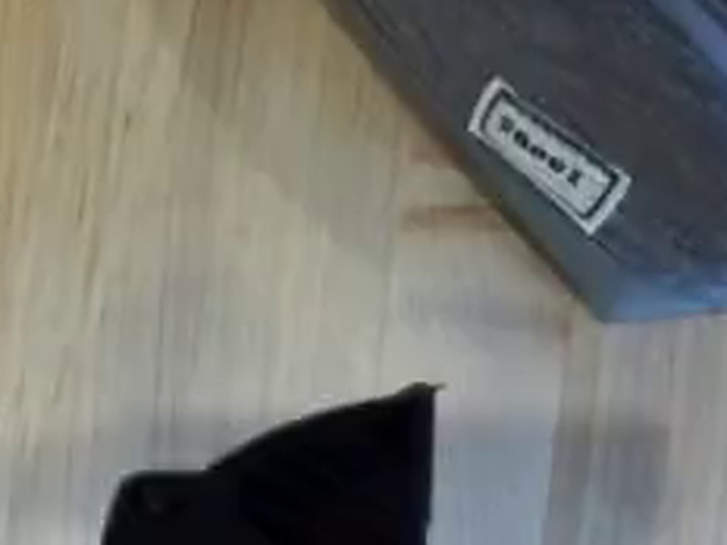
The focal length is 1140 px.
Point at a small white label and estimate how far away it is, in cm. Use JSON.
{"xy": [565, 170], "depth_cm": 25.1}
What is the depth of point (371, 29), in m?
0.275
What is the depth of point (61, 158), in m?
0.283
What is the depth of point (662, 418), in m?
0.284
